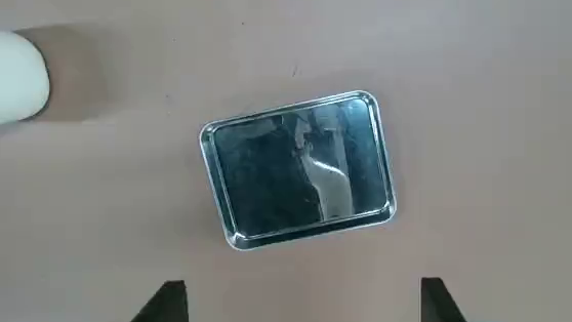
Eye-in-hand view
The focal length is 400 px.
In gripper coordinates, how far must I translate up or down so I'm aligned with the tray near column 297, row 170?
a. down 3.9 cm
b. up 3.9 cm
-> a.
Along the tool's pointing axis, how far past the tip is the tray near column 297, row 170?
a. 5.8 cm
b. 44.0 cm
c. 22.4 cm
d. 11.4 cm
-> b.
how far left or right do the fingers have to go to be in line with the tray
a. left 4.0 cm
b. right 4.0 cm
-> a.
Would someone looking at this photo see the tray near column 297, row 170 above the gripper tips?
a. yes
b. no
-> a.
